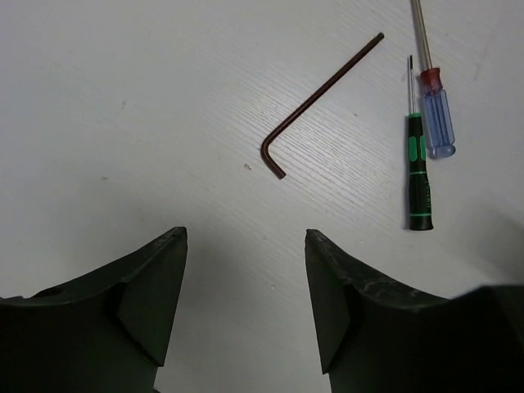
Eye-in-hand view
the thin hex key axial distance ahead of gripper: 5in
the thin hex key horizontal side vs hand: right
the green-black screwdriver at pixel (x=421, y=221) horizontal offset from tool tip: 6in right
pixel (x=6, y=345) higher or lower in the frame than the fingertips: lower
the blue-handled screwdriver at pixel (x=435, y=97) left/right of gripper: right
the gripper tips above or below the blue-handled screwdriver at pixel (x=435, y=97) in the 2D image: below
